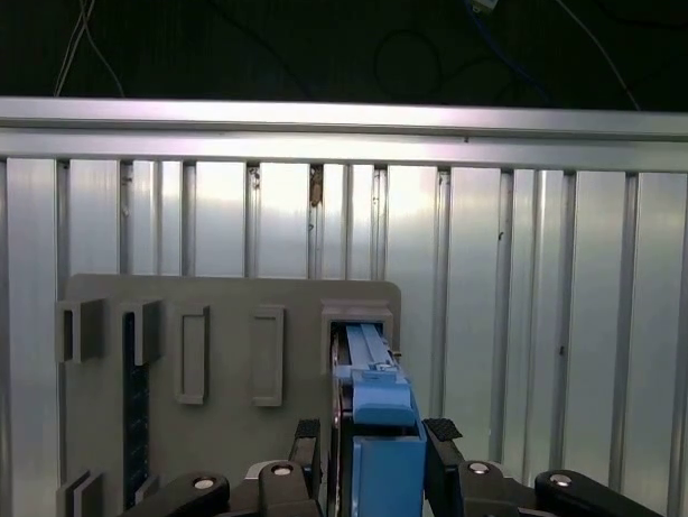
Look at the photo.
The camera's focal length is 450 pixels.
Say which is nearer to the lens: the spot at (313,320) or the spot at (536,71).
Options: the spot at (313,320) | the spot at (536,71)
the spot at (313,320)
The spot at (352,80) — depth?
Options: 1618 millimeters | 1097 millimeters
1097 millimeters
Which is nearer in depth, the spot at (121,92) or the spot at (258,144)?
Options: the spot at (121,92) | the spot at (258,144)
the spot at (258,144)
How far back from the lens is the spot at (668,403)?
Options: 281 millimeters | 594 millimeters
281 millimeters
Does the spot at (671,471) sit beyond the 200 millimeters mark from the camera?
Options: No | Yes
Yes
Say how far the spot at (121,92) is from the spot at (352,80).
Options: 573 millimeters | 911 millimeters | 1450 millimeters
573 millimeters
